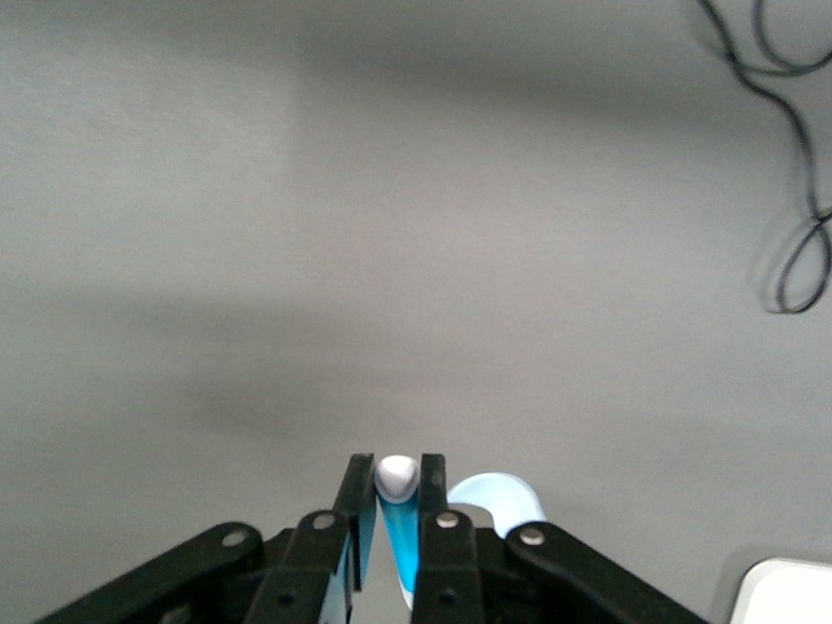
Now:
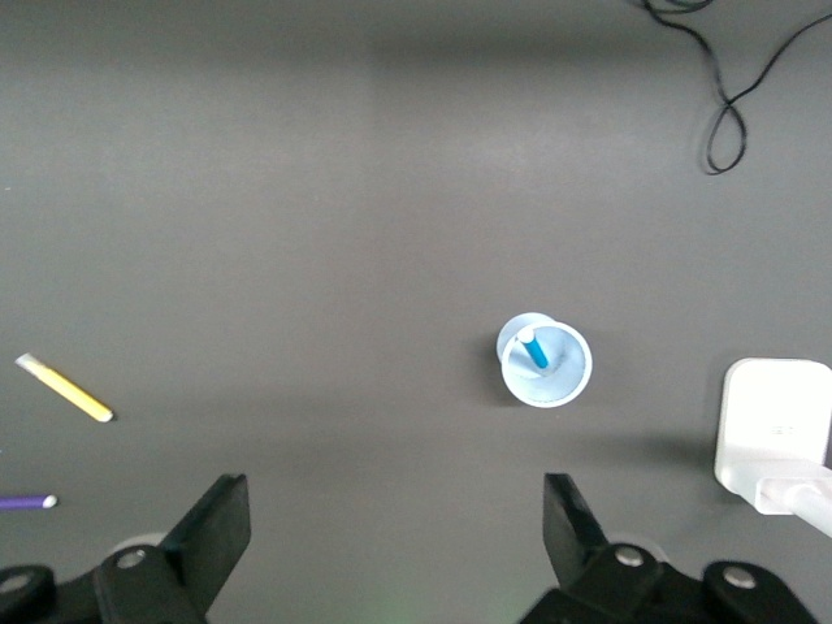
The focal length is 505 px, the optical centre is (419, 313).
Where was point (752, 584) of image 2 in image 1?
on the gripper
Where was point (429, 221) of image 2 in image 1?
[364, 328]
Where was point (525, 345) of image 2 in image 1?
hidden
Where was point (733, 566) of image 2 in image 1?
on the gripper
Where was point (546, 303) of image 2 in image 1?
[520, 462]
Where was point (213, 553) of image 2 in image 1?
on the gripper
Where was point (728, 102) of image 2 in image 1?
[820, 217]
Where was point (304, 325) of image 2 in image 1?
[156, 456]
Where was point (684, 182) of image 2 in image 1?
[736, 318]
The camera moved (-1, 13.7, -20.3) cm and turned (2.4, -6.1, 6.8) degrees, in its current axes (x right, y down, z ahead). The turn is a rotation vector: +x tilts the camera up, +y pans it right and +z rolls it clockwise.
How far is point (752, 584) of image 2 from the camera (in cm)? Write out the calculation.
Match in image 1: it moves with the camera, so can't triangulate
Depth by eye: about 9.2 cm
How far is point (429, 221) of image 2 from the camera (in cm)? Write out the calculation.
Match in image 1: (364, 328)
Lens distortion: small
Corrected for the turn = (364, 328) rotated by (-2.4, 6.1, -6.8) degrees = (421, 352)
Shift in y = 352 - 221 = 131 px
Pixels from centre = 352 - 313 = 39 px
Depth = (focal length * move down - pixels from centre * move ahead) / shift = (505 * 13.7 - 39 * (-20.3)) / 131 = (6918.5 - (-791.7)) / 131 = 7710.2 / 131 = 58.9 cm
